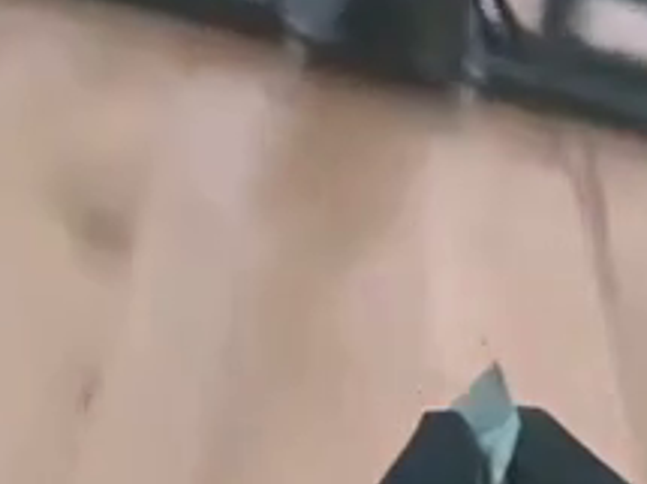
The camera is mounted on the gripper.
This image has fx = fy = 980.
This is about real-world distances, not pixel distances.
what is distance between the spot at (x=612, y=314) and the spot at (x=600, y=416)
Tell me briefly.

Best guess: 0.074 meters.

When you look at this picture and think about how far things are from the camera, which would you say is nearer, the spot at (x=16, y=248) or the spot at (x=642, y=266)? Answer in a sentence.

The closer one is the spot at (x=16, y=248).

how far apart the spot at (x=642, y=266) and the spot at (x=16, y=248)
Answer in a sentence.

I'd say 0.328 meters.

How much distance lies between the spot at (x=230, y=127) and the spot at (x=353, y=305), point to point? Tell me briefly.

About 0.134 meters, straight-line.

distance camera the spot at (x=317, y=260)
Answer in a sentence.

I'd say 0.470 meters.

How much distance separates the camera from the spot at (x=353, y=305)? Answer in a sentence.

That's 0.453 meters.

Depth reading at the spot at (x=612, y=314)? Answer in a sentence.

Its depth is about 0.497 meters.

